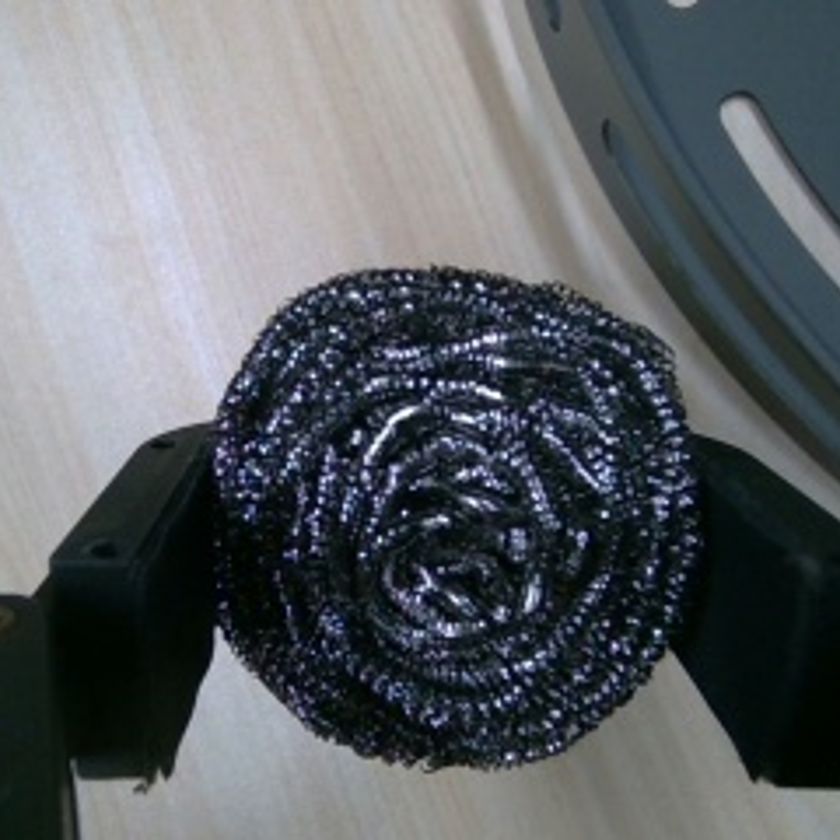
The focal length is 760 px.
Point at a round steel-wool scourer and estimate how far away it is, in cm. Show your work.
Location: (460, 537)
Edge pixels: (456, 271), (456, 764)
Span in pixels = 764 - 271 = 493 px
Physical span ≈ 4.6 cm
Distance = focal length · physical span / span in pixels = 760 · 4.6 / 493 = 7.1 cm
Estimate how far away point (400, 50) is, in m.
0.166
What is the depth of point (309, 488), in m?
0.069
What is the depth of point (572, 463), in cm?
6.5
